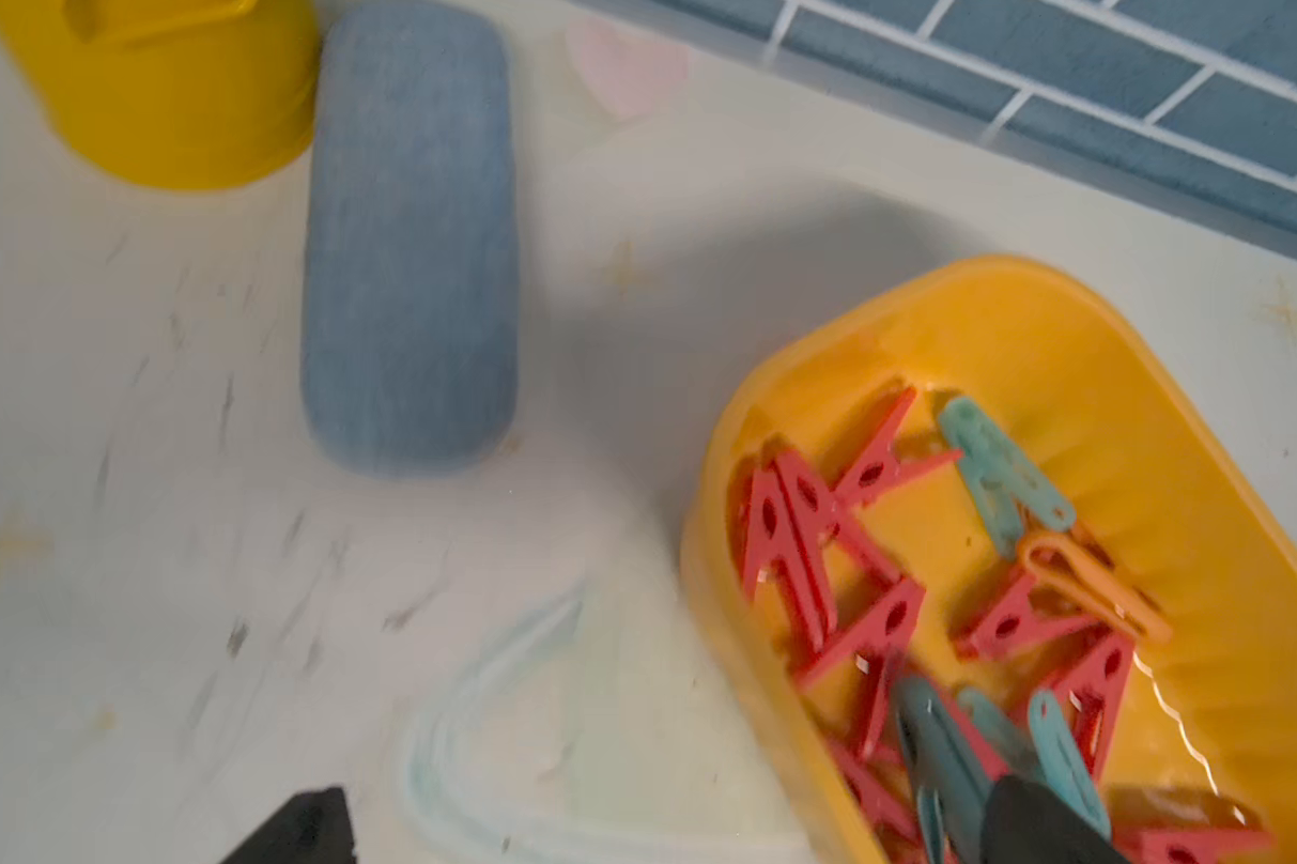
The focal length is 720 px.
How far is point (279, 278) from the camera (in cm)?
23.5
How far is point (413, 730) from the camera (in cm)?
20.0
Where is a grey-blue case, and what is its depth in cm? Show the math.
Location: (411, 235)
Endpoints: (307, 232), (520, 239)
Size in the image = √((520 − 307)² + (239 − 232)²) = 213 px
Real size ≈ 6.1 cm
Distance = focal length × real size ÷ size in the image = 720 × 6.1 ÷ 213 = 20.6 cm
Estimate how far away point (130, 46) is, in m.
0.189
